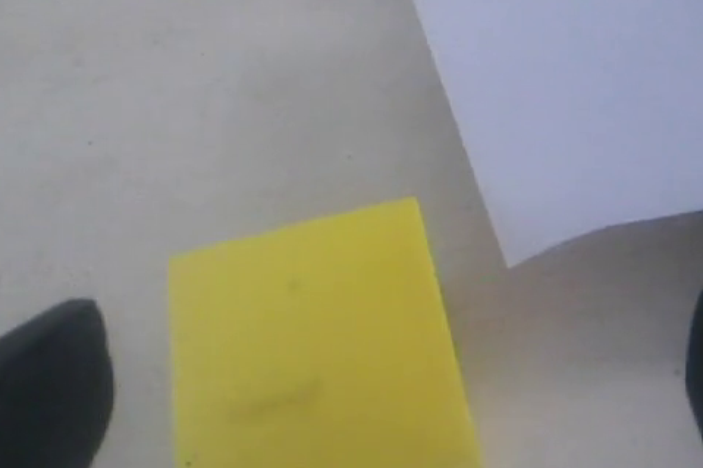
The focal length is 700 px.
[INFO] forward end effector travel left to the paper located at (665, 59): 9.4 cm
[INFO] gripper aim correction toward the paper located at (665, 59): right 7.8 cm, up 3.2 cm
